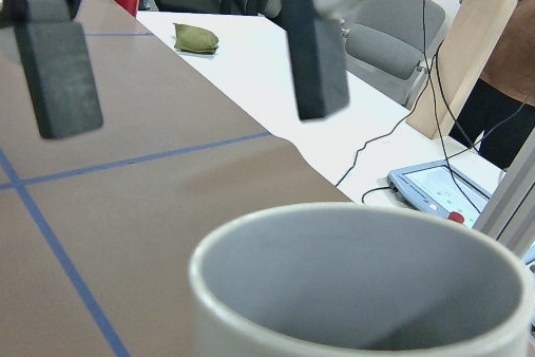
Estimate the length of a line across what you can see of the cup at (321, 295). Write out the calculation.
Real span ≈ 8.6 cm
Endpoints: (193, 295), (533, 295)
Span in pixels = 533 − 193 = 340 px
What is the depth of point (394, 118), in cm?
135.9
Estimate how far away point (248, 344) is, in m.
0.105
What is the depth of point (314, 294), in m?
0.172
